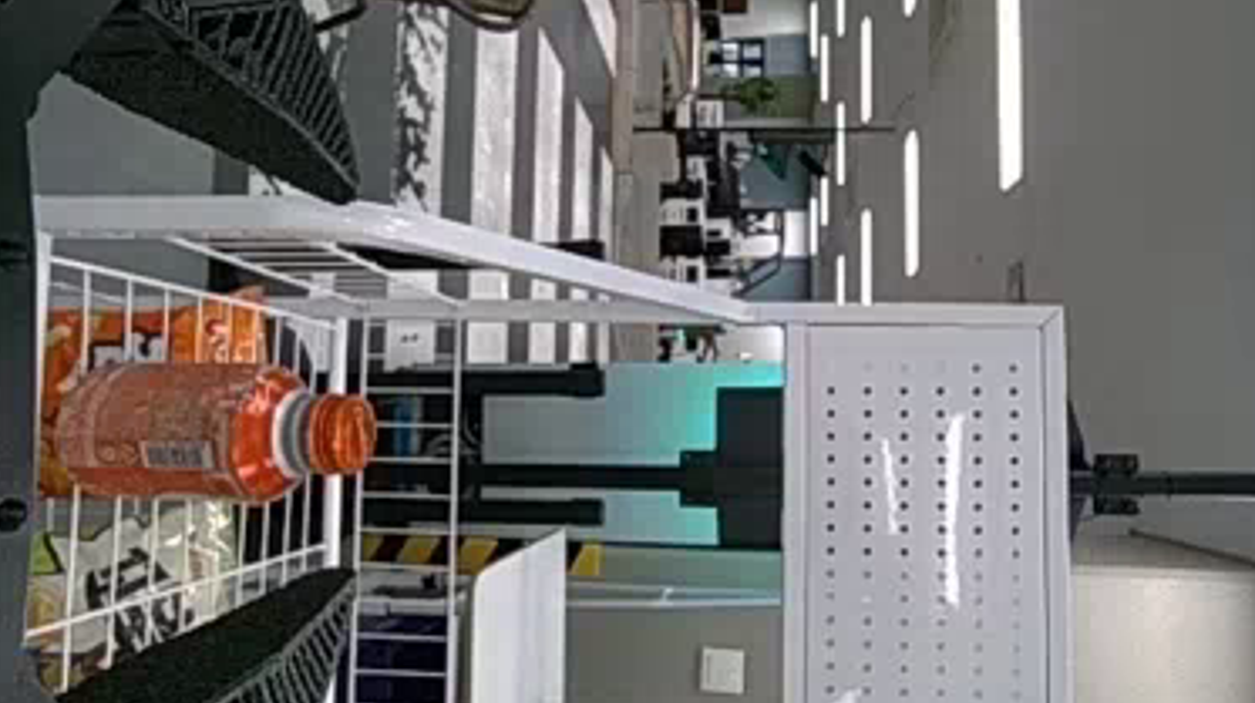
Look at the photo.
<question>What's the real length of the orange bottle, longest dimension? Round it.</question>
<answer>14 cm</answer>
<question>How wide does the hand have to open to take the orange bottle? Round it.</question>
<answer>6 cm</answer>
